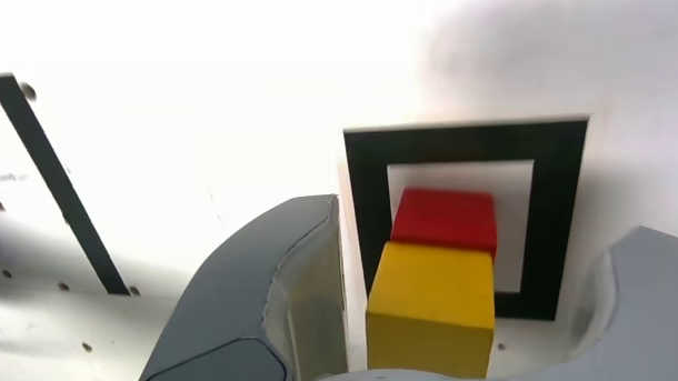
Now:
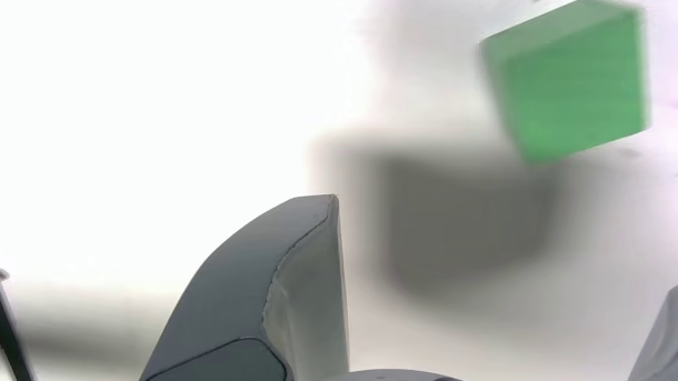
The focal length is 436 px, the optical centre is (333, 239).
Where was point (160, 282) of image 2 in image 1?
[196, 4]
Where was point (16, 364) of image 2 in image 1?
[91, 247]
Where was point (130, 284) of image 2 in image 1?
[162, 31]
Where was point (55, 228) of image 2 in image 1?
out of view
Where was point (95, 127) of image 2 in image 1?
out of view
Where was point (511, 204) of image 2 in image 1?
out of view
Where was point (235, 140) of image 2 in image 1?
out of view
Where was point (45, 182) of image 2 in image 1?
out of view
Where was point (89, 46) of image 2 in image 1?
out of view
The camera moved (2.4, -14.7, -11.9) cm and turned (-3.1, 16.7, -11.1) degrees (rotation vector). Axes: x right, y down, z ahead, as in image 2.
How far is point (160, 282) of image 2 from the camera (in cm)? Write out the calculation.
Same point in image 1: (196, 4)
Lens distortion: small
Without the rotation = (196, 4) rotated by (3.1, -16.7, 11.1) degrees = (93, -102)
Parallax in y = -102 − 282 = -384 px
Pixels from centre = -102 − 239 = -341 px
Depth = (focal length × move down − pixels from centre × move ahead) / parallax = (436 × (-14.7) − (-341) × (-11.9)) / (-384) = (-6409.2 − 4057.9) / (-384) = -10467.1 / (-384) = 27.3 cm
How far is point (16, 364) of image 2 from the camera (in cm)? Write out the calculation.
Same point in image 1: (91, 247)
Lens distortion: small
Without the rotation = (91, 247) rotated by (3.1, -16.7, 11.1) degrees = (-108, 149)
Parallax in y = 149 − 364 = -215 px
Pixels from centre = 149 − 239 = -90 px
Depth = (focal length × move down − pixels from centre × move ahead) / parallax = (436 × (-14.7) − (-90) × (-11.9)) / (-215) = (-6409.2 − 1071) / (-215) = -7480.2 / (-215) = 34.8 cm
